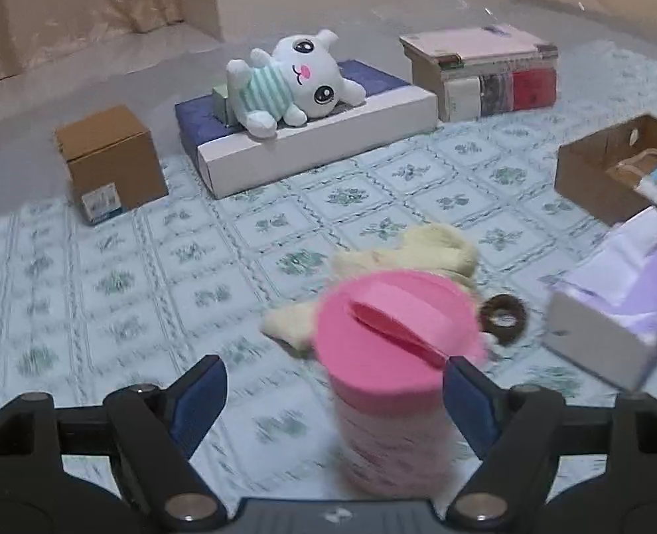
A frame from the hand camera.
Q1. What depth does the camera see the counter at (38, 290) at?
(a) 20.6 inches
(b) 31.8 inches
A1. a

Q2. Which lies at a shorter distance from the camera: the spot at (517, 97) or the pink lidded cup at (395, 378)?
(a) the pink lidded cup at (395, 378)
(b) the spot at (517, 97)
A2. a

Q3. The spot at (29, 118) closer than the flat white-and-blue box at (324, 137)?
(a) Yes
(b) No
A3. b

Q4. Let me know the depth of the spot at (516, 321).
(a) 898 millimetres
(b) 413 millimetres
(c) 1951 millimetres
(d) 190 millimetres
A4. b

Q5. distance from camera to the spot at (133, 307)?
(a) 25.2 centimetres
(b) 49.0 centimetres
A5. b

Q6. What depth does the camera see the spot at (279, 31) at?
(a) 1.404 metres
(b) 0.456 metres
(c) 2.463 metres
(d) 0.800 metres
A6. a

